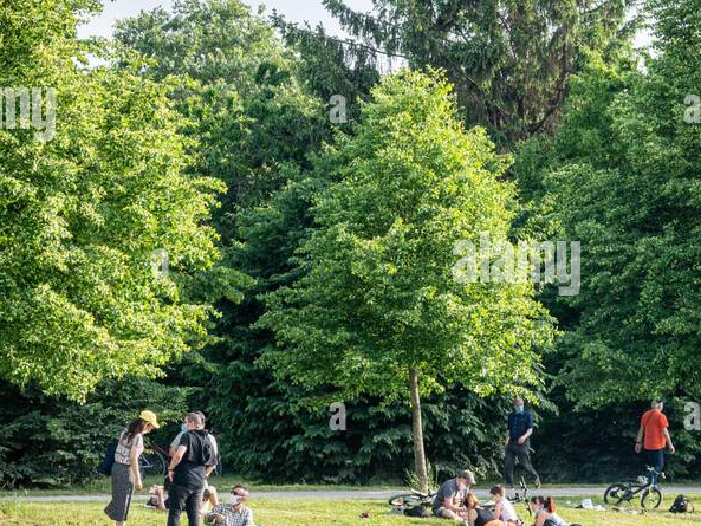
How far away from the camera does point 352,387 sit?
36.6 metres

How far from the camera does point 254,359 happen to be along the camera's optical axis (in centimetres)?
4455

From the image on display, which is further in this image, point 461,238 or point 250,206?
point 250,206

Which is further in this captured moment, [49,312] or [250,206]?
[250,206]

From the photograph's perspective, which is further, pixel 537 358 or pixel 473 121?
pixel 473 121

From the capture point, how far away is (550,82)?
189 ft

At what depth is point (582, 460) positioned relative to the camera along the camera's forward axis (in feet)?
154

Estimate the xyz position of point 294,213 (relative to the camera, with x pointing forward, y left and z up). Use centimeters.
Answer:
(4543, 151, 136)

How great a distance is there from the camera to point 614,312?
3824 centimetres

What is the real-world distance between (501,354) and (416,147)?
198 inches

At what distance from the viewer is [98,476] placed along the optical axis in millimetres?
41342

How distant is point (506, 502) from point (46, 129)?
32.6ft

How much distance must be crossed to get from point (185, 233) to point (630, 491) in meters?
10.5

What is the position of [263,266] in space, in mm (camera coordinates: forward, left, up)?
(45815, 2407, -104)

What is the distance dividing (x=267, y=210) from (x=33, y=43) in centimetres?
1867

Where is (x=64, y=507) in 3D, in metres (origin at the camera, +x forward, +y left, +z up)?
(27.72, 4.74, -4.08)

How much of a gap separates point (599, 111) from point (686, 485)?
11841mm

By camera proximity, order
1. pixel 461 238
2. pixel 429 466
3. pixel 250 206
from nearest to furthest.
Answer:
pixel 461 238, pixel 429 466, pixel 250 206

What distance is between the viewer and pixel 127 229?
92.2ft

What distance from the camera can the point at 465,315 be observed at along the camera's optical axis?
34.8m

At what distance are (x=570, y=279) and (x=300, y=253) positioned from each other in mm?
7370

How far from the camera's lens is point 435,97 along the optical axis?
125 ft

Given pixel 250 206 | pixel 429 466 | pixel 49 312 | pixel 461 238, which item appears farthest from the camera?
pixel 250 206
